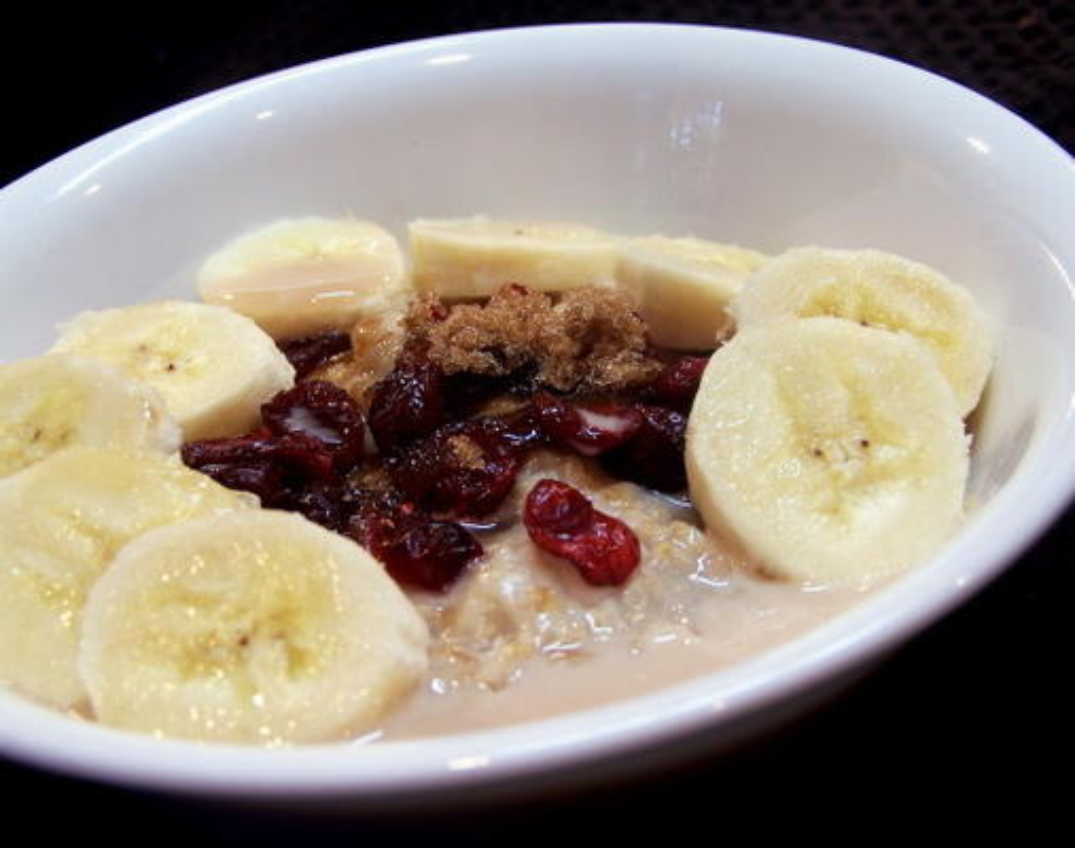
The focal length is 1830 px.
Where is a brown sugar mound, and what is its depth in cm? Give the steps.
Location: (539, 338)
Edge pixels: (408, 325), (660, 363)
Size in the image = √((660 - 408)² + (363 - 325)²) = 255 px
Actual size ≈ 2.9 cm
Depth = focal length · actual size / size in the image = 1830 · 2.9 / 255 = 20.8 cm
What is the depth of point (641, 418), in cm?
19.9
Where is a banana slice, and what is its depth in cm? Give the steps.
Location: (249, 634)
Edge pixels: (83, 630), (427, 634)
Size in the image = √((427 - 83)² + (634 - 630)²) = 344 px
Actual size ≈ 3.2 cm
Depth = focal length · actual size / size in the image = 1830 · 3.2 / 344 = 17.0 cm
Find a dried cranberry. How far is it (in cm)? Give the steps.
Location: (261, 461)
Edge pixels: (181, 456), (331, 463)
Size in the image = √((331 - 181)² + (463 - 456)²) = 150 px
Actual size ≈ 1.6 cm
Depth = focal length · actual size / size in the image = 1830 · 1.6 / 150 = 19.5 cm
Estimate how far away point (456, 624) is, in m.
0.18
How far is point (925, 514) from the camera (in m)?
0.18
